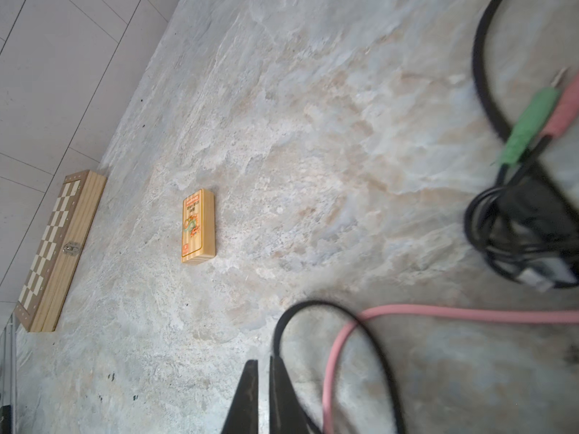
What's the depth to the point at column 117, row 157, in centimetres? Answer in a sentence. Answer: The point at column 117, row 157 appears at a camera distance of 39.4 cm.
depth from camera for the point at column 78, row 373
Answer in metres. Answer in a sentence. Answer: The camera sees the point at column 78, row 373 at a depth of 0.253 m.
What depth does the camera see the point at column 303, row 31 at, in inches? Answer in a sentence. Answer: From where the picture was taken, the point at column 303, row 31 is about 9.3 in away.
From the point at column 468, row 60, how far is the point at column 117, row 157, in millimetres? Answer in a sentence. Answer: The segment joining the point at column 468, row 60 and the point at column 117, row 157 has a length of 461 mm.
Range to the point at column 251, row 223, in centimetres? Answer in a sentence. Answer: In this image, the depth of the point at column 251, row 223 is roughly 19.2 cm.
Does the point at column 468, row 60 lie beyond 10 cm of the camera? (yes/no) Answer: yes
